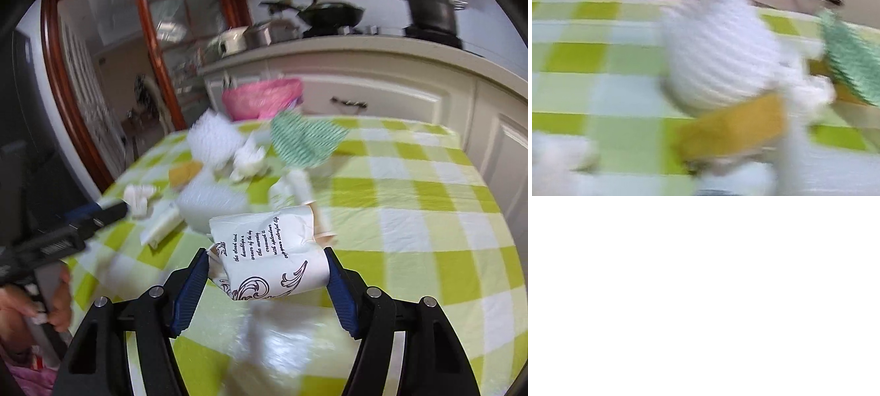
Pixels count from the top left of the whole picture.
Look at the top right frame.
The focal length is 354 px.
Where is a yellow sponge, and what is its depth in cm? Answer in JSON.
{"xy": [734, 126], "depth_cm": 18.6}
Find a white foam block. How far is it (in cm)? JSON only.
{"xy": [849, 195], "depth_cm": 17.0}
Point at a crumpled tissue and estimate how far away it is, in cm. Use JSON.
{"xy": [548, 172], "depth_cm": 16.6}
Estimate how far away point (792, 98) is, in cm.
25.7
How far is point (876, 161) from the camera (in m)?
0.182
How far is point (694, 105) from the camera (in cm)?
26.8
